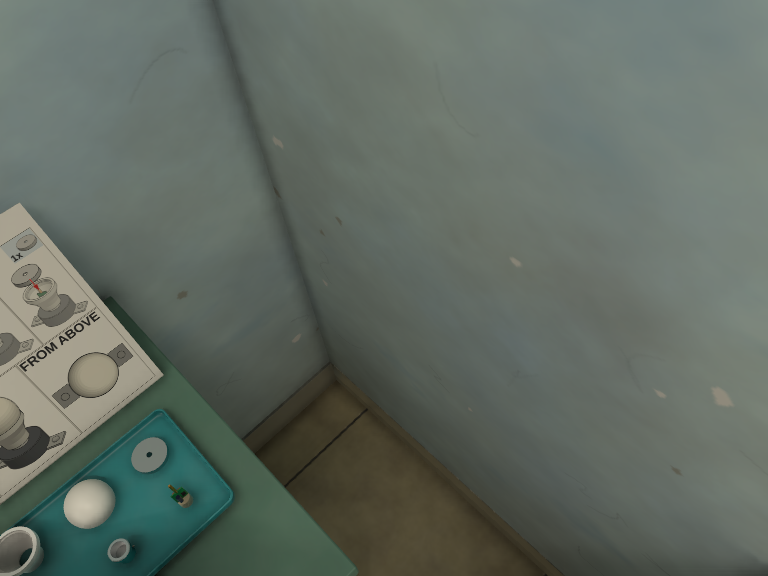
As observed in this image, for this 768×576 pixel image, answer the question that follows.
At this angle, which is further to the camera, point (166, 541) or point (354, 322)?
point (354, 322)

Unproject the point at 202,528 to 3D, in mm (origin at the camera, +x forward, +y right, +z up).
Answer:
(790, -225, -298)

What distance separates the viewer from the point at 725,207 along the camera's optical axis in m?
0.471

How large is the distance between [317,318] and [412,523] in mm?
553

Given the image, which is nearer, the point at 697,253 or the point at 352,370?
the point at 697,253

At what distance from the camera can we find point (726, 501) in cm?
72.1

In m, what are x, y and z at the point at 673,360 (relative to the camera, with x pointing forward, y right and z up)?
(0.630, 0.287, -0.072)

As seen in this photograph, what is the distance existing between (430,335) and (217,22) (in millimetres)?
576

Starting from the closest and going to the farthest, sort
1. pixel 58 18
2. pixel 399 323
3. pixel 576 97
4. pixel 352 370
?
pixel 576 97, pixel 58 18, pixel 399 323, pixel 352 370

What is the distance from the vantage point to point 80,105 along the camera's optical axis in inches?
32.42

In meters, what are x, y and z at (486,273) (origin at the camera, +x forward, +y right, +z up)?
(0.794, 0.128, 0.018)

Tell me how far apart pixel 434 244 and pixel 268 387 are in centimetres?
85.7

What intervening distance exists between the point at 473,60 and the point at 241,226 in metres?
0.698

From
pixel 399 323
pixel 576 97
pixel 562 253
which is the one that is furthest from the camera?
pixel 399 323

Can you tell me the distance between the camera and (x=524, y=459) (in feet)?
3.633

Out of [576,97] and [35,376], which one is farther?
[35,376]

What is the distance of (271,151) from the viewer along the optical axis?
3.500 ft

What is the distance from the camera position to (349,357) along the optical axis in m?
1.543

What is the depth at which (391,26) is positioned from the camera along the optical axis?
0.625 metres

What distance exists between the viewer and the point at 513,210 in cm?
66.9

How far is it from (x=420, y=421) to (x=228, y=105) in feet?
2.642

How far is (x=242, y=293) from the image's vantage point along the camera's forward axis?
1285 mm

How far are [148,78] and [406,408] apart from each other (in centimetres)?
89.4
